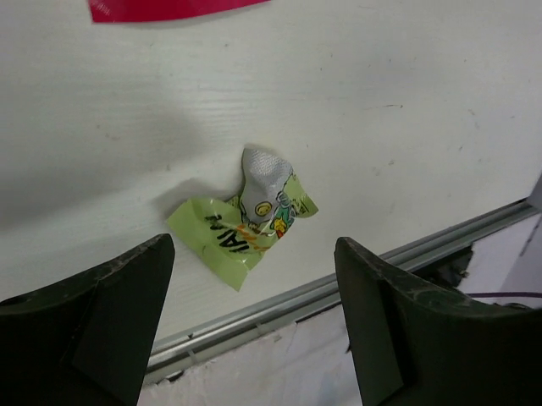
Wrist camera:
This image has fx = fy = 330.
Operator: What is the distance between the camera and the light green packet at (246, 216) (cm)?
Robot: 20.5
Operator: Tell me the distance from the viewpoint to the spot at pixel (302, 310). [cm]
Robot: 32.0
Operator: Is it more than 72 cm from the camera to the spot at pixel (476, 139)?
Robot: no
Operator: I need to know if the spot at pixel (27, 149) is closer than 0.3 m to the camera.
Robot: yes
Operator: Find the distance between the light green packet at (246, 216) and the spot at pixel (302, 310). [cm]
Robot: 15.7
